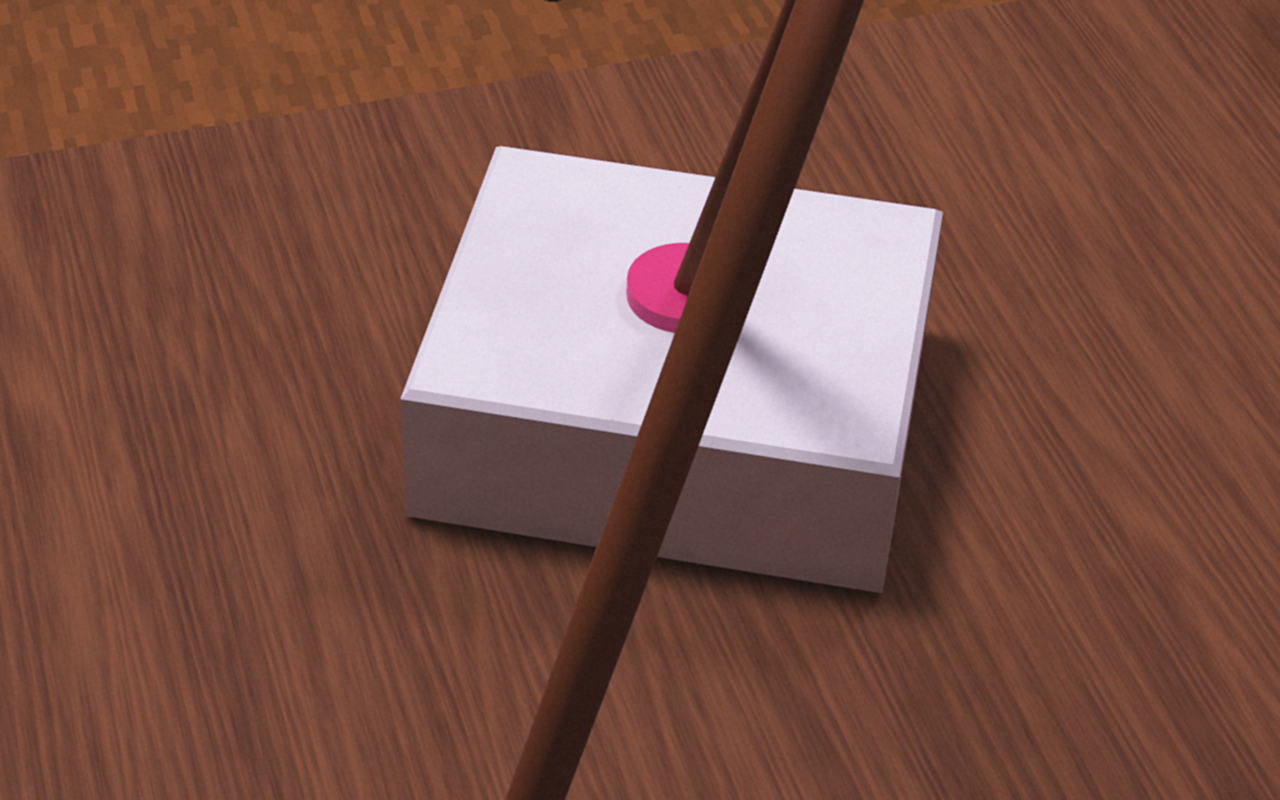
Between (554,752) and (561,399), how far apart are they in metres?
0.284

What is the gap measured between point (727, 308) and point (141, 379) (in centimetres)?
40.0

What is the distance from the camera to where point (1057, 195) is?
76.1 cm

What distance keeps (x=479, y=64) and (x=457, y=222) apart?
1.441 meters

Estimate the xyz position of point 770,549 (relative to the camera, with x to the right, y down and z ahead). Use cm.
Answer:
(3.2, 3.7, 63.5)

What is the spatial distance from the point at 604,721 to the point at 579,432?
70mm

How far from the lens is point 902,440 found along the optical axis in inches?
24.35

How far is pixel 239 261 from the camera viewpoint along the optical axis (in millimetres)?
725

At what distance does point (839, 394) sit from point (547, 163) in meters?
0.115

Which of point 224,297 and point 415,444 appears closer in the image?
point 415,444

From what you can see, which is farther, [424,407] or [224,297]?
[224,297]

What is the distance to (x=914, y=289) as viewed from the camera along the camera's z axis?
2.158 feet

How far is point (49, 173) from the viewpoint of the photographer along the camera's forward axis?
75.1 cm

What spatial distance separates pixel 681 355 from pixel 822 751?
0.987ft

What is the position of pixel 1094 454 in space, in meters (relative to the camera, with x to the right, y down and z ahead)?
(0.121, 0.014, 0.680)

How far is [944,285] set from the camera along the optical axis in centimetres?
72.9

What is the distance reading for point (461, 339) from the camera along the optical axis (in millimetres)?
637

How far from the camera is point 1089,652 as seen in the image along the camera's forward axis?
62.9cm

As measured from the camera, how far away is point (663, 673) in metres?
0.619

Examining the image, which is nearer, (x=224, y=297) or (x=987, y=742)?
(x=987, y=742)

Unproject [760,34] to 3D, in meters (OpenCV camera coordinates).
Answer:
(0.104, -0.315, 2.208)
